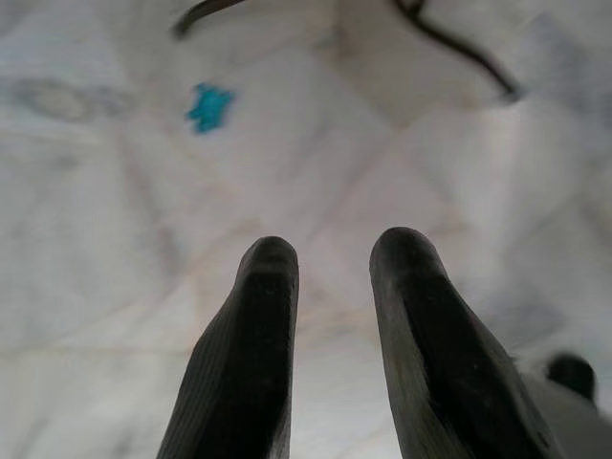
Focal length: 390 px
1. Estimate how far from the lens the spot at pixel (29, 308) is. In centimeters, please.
roughly 72.3 cm
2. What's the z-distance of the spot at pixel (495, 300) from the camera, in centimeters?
roughly 61.8 cm
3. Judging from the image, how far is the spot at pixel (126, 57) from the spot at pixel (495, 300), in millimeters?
roughly 806 mm
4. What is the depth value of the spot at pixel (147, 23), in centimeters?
roughly 76.0 cm
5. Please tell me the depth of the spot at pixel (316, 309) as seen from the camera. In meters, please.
roughly 0.639 m
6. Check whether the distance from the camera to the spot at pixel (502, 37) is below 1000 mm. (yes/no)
yes
